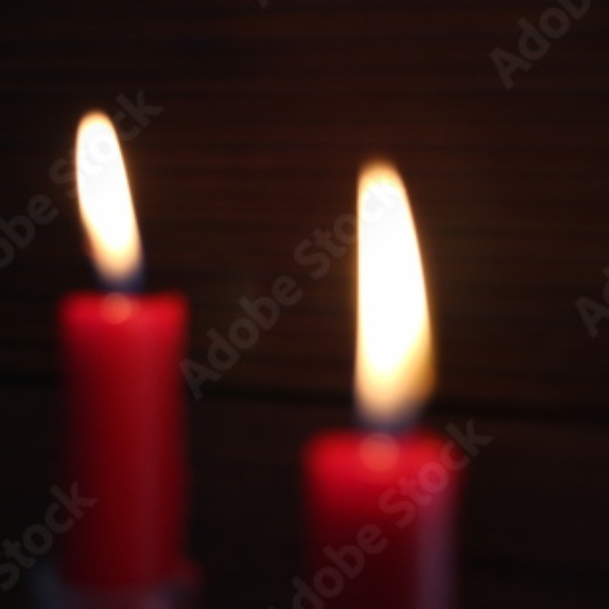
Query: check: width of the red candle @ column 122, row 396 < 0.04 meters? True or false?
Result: True
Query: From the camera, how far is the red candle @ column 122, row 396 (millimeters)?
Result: Approximately 329 millimeters
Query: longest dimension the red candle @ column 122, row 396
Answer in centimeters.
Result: Approximately 7.9 centimeters
